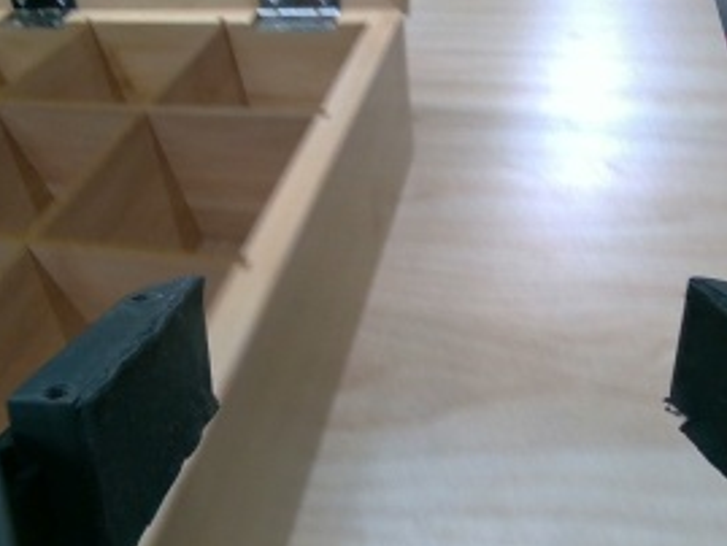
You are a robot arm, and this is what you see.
Q: What's the distance from my viewpoint to the spot at <401, 206>, in m?
A: 0.274
Q: Depth to the spot at <487, 471>, please. I need it in m.
A: 0.185
Q: depth of the spot at <414, 152>
I need it in m.
A: 0.300
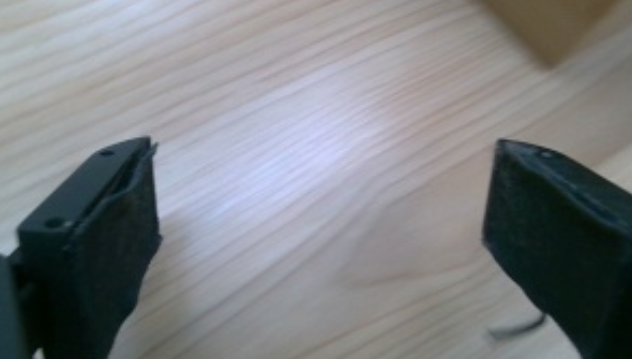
Q: What's the distance from my viewpoint to the spot at <33, 158>, in m?
A: 0.115
Q: Depth to the spot at <592, 9>, please. I need it in m.
A: 0.132
Q: depth of the spot at <538, 134>
I need it in m.
A: 0.145
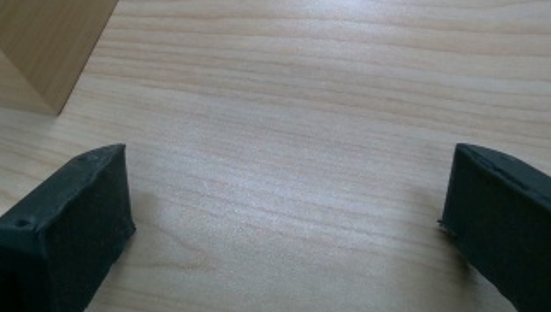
Q: What's the distance from my viewpoint to the spot at <148, 262>, in m?
A: 0.095
Q: Depth to the spot at <359, 61>, please. I need it in m.
A: 0.127
Q: depth of the spot at <402, 112>
I need it in m.
A: 0.118
